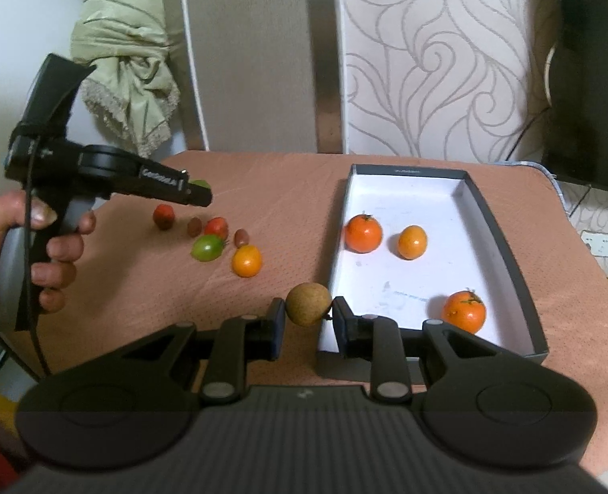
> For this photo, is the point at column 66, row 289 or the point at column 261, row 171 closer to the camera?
the point at column 66, row 289
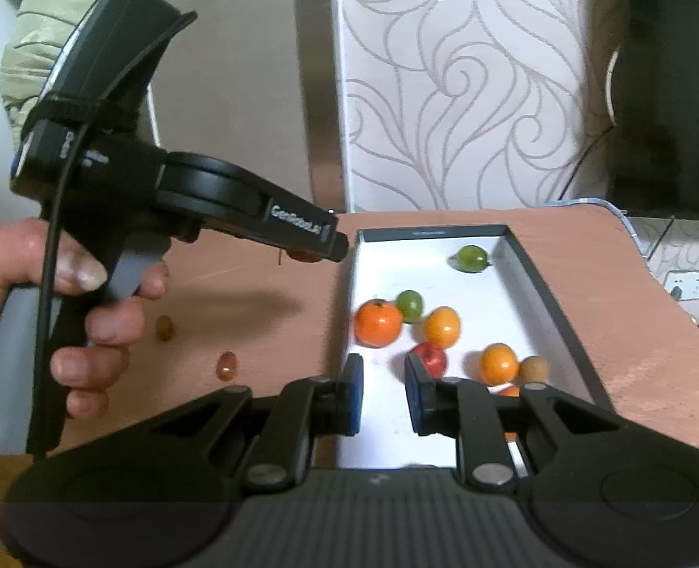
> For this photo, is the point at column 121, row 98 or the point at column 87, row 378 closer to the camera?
the point at column 121, row 98
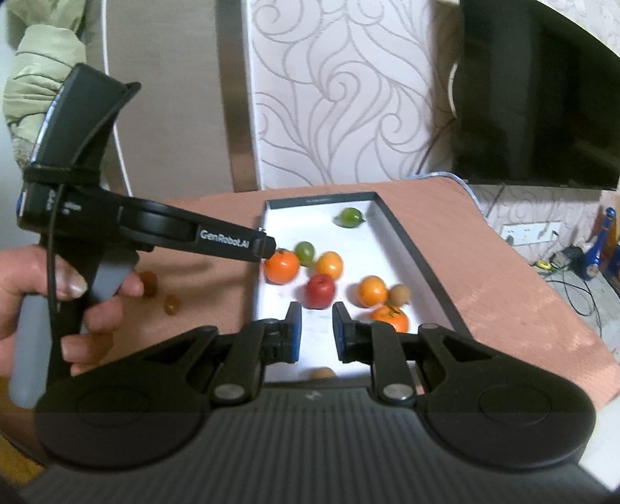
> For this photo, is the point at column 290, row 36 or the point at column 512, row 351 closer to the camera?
the point at column 512, row 351
